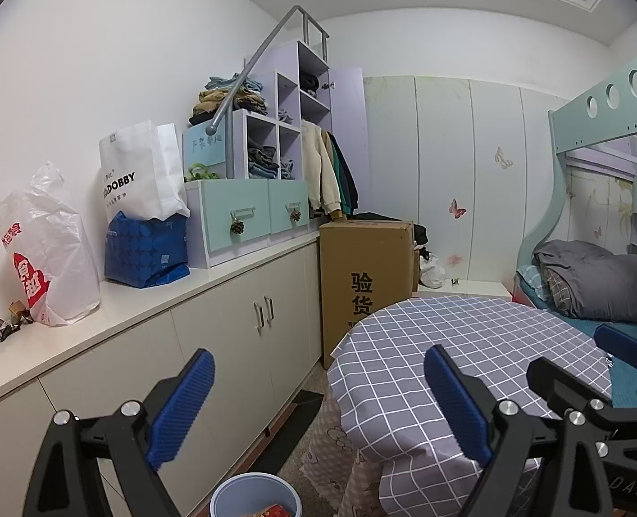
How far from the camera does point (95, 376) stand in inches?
15.45

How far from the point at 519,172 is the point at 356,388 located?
6.321 feet

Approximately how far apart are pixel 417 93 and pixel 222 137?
4.718 feet

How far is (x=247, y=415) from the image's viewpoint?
2.944 ft

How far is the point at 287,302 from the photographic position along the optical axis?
45.77 inches

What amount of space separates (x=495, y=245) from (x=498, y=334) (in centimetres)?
150.1

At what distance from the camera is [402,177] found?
72.51 inches

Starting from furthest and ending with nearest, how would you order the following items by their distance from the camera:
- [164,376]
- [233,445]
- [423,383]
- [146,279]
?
[233,445]
[146,279]
[164,376]
[423,383]

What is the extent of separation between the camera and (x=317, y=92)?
1.816 metres

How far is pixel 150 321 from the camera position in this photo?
547mm

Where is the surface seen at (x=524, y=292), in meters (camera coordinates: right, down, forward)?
(1.360, 0.201, 1.456)

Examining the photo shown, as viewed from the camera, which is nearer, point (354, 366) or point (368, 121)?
point (354, 366)

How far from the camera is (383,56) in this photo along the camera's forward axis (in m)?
1.662

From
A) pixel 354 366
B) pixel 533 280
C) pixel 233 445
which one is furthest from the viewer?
pixel 533 280

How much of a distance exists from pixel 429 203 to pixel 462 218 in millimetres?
259

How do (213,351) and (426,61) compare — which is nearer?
(213,351)

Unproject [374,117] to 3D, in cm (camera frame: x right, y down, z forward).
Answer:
(40.2, -103.5, 180.8)

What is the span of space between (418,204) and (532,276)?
3.131 feet

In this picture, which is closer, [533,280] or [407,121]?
[533,280]

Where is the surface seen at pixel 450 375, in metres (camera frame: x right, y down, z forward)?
(0.049, 0.042, 0.087)

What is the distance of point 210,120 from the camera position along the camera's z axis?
104.7cm

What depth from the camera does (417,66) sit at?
1595 millimetres

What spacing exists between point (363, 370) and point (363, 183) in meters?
1.641
